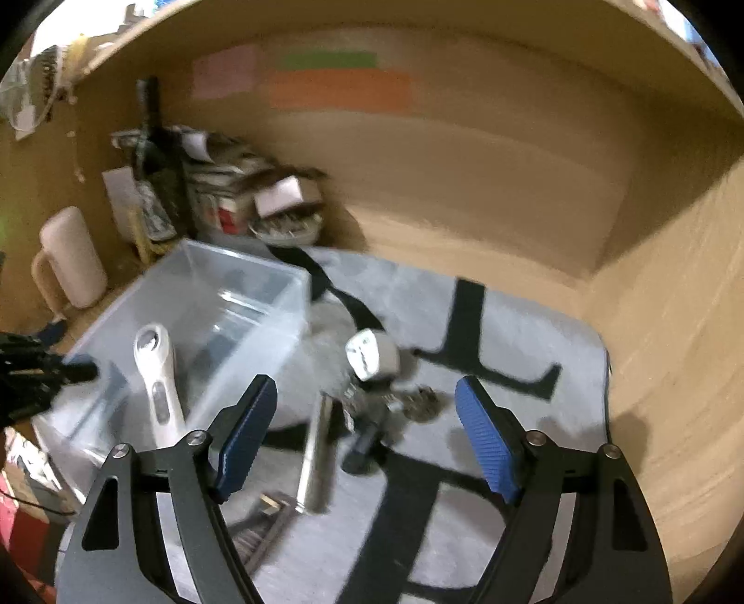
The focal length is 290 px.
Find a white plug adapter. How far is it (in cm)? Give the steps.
Pixel: (369, 355)
Edge pixels: (347, 358), (398, 349)
Size in pixels = √((398 - 347)² + (358 - 349)²) = 52 px
Real size ≈ 4.7 cm
Depth = focal length × real size / size in pixels = 290 × 4.7 / 52 = 26.2 cm
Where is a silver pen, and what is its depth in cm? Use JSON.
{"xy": [315, 455], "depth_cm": 19.9}
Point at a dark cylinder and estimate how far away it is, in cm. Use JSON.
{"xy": [365, 446], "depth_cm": 19.8}
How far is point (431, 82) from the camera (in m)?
0.265
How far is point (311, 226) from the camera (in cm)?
37.9
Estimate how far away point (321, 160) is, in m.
0.382
